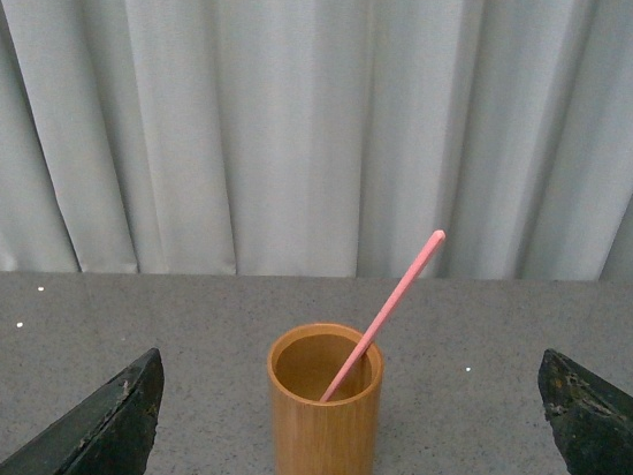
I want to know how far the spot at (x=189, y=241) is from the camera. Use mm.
615mm.
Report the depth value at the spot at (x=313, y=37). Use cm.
50.0cm.
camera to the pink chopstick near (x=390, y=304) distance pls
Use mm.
312mm.
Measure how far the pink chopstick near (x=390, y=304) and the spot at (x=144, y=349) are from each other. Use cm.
31.9cm.
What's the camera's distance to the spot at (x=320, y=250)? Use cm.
62.4cm.
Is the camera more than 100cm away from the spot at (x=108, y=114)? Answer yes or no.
No.
